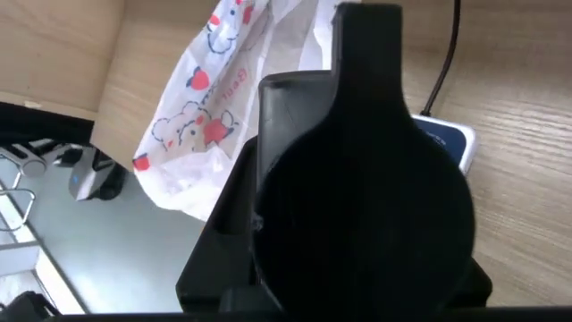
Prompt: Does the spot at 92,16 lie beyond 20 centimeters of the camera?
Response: yes

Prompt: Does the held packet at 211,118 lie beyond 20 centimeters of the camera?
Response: yes

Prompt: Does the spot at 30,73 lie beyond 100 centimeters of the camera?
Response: no

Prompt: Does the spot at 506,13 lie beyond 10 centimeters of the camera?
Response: yes

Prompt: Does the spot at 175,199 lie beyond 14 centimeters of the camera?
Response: yes

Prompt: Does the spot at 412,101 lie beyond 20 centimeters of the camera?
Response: yes

